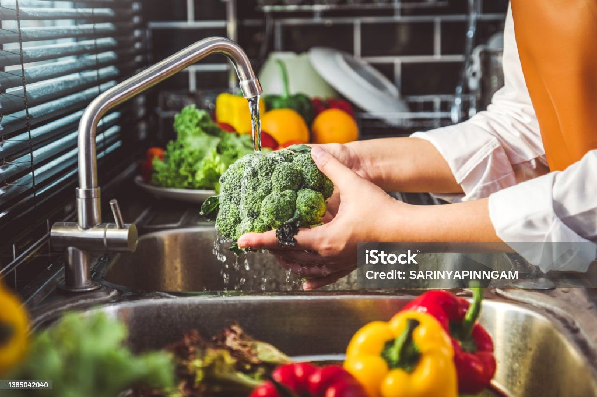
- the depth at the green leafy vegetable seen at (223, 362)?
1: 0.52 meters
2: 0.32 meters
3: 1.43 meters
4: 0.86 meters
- 4: 0.86 meters
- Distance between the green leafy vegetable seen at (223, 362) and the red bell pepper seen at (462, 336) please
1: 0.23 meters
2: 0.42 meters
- 1: 0.23 meters
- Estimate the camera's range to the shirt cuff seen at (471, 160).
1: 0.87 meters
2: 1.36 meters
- 2: 1.36 meters
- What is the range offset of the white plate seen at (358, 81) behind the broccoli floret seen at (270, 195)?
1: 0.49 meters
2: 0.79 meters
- 2: 0.79 meters
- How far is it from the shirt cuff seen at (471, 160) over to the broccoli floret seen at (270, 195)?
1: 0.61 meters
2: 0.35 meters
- 2: 0.35 meters
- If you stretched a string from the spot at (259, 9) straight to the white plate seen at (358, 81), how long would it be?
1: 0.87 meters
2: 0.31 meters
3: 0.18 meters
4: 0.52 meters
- 2: 0.31 meters
